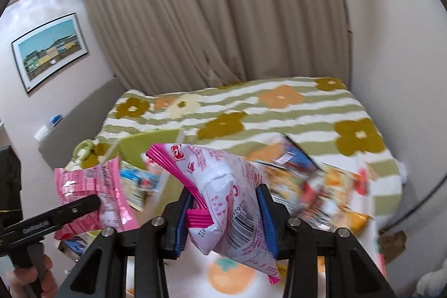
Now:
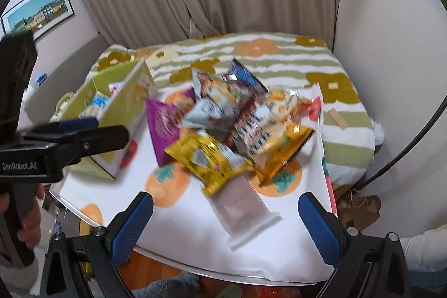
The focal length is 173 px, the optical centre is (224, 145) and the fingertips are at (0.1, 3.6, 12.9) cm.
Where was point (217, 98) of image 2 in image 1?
[286, 195]
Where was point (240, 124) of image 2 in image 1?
[306, 216]
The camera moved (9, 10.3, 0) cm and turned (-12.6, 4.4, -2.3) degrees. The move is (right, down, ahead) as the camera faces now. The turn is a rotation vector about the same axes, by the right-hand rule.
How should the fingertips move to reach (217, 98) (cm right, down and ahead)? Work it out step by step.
Match in image 1: (286, 195)
Lens distortion: too large to triangulate
Depth by eye ~ 27.9 cm
Right of the camera = (x - centre x) * depth / focal length = (217 - 224) * 27.9 / 173 = -1.1 cm
Down from the camera = (y - centre y) * depth / focal length = (98 - 145) * 27.9 / 173 = -7.6 cm
Offset = (right, down, depth) - fingertips = (-1.1, -7.6, 27.9) - (0.1, 3.6, 12.9) = (-1.2, -11.2, 15.0) cm
Would closing now pinch that exact spot? no
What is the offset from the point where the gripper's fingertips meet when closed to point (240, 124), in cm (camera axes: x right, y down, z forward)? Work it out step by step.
Match in image 1: (306, 216)
Lens distortion: too large to triangulate
Depth by eye ~ 27.7 cm
Right of the camera = (x - centre x) * depth / focal length = (240 - 224) * 27.7 / 173 = 2.6 cm
Down from the camera = (y - centre y) * depth / focal length = (124 - 145) * 27.7 / 173 = -3.4 cm
Offset = (right, down, depth) - fingertips = (2.6, -3.4, 27.7) - (0.1, 3.6, 12.9) = (2.5, -7.0, 14.8) cm
Would closing now pinch that exact spot? no
